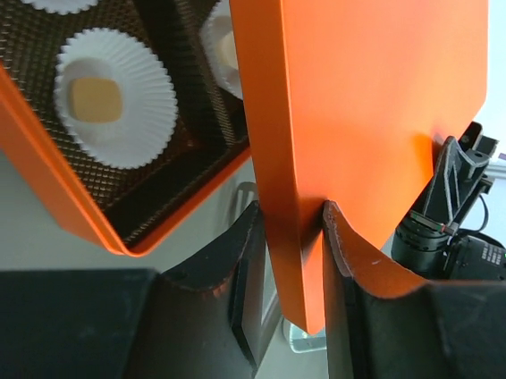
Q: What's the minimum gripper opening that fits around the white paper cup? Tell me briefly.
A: Just about 6.8 centimeters.
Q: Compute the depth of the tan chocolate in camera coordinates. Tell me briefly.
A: I'd say 19.3 centimeters.
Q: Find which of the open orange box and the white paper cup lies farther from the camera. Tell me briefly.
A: The white paper cup is the more distant one.
